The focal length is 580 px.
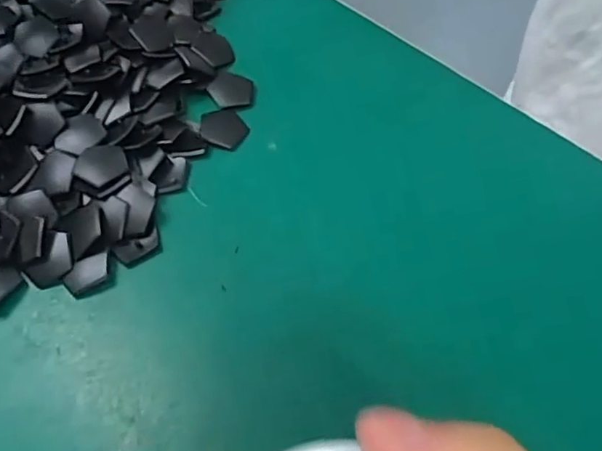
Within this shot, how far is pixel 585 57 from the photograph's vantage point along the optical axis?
23.1 cm

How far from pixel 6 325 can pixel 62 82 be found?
92 millimetres

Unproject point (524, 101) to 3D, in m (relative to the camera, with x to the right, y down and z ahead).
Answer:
(0.106, -0.060, 0.270)

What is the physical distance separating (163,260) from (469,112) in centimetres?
13.9

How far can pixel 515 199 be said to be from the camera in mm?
231

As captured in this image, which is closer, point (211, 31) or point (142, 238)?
point (142, 238)

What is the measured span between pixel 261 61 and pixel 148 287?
0.363 feet

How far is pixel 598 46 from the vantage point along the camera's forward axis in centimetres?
22.4

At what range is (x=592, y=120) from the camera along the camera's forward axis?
0.247 metres

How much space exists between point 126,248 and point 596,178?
0.180m

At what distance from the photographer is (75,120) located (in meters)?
0.219

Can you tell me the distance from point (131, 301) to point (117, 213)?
0.101 ft

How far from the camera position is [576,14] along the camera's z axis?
0.224 m

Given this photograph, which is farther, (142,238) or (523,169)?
(523,169)

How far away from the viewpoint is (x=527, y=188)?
9.12 inches

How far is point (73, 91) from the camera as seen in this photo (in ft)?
0.728

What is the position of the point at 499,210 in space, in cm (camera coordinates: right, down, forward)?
(7.8, -0.7, 23.1)

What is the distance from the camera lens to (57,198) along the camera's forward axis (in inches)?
8.16

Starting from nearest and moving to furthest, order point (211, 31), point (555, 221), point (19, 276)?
point (19, 276)
point (555, 221)
point (211, 31)

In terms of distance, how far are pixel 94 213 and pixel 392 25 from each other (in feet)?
1.119

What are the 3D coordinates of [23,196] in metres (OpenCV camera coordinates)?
(-0.100, -0.011, 0.207)

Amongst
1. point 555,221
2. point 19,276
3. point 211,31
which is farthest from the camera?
point 211,31

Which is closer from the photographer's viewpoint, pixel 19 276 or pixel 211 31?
pixel 19 276
